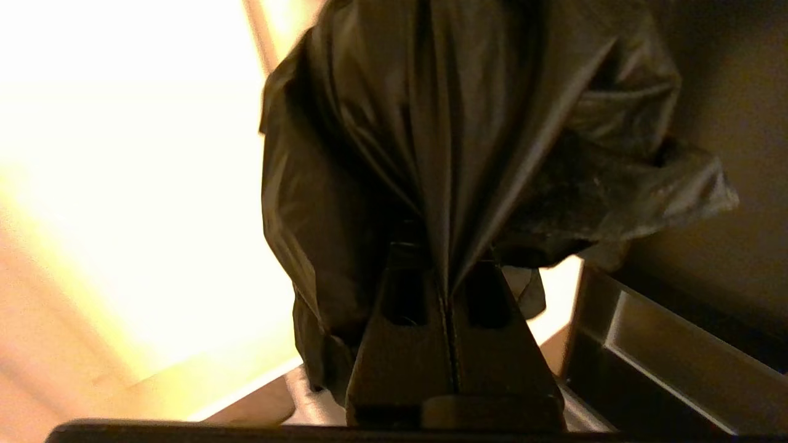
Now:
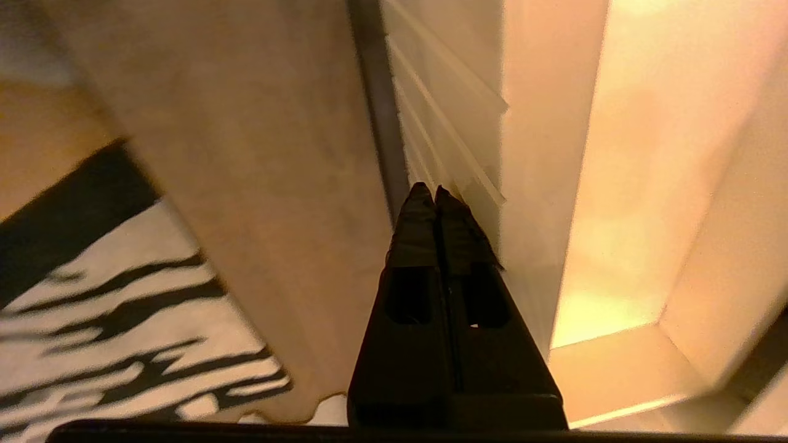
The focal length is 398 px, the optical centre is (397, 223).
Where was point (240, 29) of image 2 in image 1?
out of view
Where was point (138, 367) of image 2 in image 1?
out of view
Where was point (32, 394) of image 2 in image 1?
out of view
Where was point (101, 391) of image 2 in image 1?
out of view
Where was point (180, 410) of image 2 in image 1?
out of view
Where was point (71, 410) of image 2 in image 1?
out of view
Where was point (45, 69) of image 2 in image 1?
out of view
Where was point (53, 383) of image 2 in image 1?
out of view
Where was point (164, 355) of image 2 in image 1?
out of view
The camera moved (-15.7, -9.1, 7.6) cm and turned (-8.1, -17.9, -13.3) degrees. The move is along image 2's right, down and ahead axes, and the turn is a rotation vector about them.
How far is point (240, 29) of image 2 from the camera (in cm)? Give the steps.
In image 1: out of view, so can't triangulate
Depth ≈ 41.0 cm
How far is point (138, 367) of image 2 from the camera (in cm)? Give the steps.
In image 1: out of view, so can't triangulate
Depth ≈ 65.5 cm
